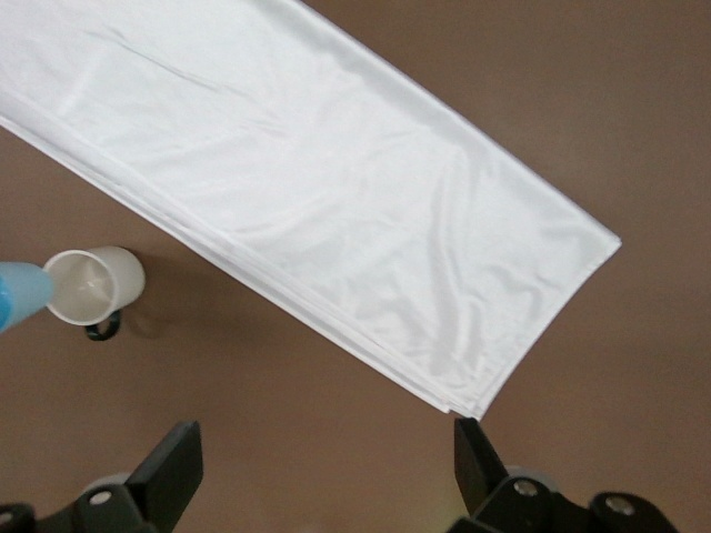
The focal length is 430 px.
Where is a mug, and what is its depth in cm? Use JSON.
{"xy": [97, 280], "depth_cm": 59.8}
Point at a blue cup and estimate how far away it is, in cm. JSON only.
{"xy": [26, 283], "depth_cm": 47.9}
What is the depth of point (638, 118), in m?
0.57
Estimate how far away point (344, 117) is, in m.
0.57
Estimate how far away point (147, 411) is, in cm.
63.5
